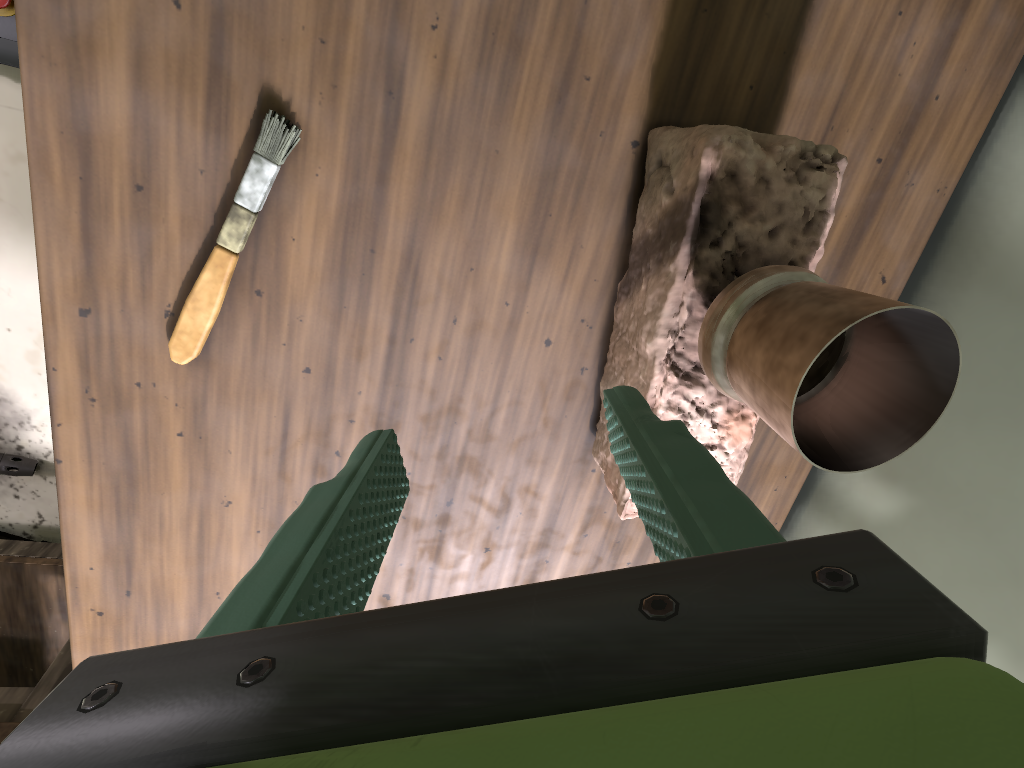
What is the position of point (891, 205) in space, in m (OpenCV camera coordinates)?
(0.279, -0.131, 0.395)

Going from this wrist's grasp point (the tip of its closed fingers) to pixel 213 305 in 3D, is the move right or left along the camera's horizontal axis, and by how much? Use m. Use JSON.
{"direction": "left", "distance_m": 0.184}

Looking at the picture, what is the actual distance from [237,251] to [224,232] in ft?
0.04

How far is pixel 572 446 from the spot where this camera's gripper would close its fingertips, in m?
0.26

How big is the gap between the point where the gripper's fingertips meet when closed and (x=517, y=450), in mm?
244

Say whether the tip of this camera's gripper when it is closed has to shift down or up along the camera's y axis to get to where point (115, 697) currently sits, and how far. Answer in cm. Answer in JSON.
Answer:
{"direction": "down", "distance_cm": 2.0}

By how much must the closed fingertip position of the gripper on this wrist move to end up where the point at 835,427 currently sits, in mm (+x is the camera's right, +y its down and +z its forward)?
(160, 2, 76)

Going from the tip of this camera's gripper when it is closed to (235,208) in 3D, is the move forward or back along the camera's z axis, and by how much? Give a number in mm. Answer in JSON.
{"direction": "forward", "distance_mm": 130}

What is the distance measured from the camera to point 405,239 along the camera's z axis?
0.35 meters

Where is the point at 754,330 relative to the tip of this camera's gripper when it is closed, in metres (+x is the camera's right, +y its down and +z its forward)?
(0.114, -0.044, 0.060)

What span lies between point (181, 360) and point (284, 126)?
161 mm

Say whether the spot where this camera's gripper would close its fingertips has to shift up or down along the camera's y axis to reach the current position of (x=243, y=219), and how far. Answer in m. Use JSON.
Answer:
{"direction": "up", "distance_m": 0.117}

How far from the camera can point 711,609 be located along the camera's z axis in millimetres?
62

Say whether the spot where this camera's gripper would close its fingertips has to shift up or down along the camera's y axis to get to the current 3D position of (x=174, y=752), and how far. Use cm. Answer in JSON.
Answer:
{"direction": "down", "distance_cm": 2.0}

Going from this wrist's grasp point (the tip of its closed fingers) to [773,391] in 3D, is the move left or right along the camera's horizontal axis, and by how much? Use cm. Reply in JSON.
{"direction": "right", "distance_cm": 11.3}

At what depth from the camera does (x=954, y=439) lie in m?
0.39

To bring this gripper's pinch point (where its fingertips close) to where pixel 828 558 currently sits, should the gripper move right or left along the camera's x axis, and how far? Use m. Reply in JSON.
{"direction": "right", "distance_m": 0.042}

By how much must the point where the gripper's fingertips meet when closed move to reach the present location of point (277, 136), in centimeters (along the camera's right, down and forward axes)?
(-13.0, -15.9, 11.8)

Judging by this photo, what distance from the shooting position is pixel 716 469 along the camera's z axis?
0.11 meters
